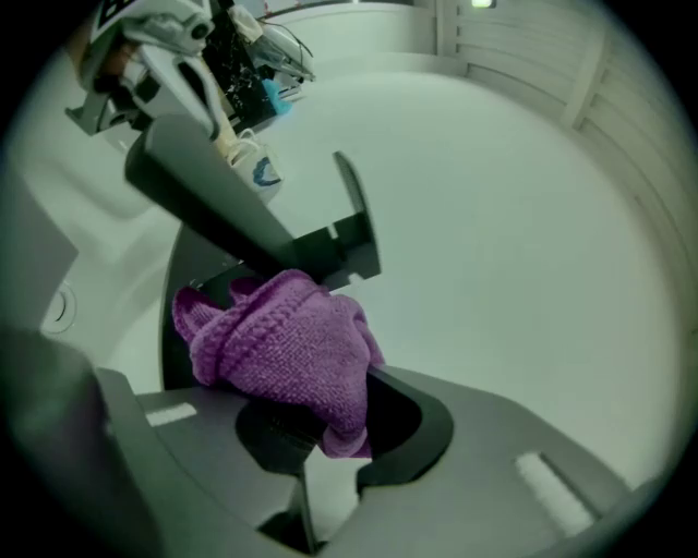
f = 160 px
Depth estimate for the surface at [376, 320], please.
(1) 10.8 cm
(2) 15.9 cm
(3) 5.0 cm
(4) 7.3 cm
2
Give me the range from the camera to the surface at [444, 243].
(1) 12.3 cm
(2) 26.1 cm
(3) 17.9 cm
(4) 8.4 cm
3
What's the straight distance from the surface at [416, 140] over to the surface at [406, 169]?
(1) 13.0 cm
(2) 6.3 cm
1
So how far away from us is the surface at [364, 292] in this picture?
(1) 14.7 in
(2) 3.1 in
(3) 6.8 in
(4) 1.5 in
3
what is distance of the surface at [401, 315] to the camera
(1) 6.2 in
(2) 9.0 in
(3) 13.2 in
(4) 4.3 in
1
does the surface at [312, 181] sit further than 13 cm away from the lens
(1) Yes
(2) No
1
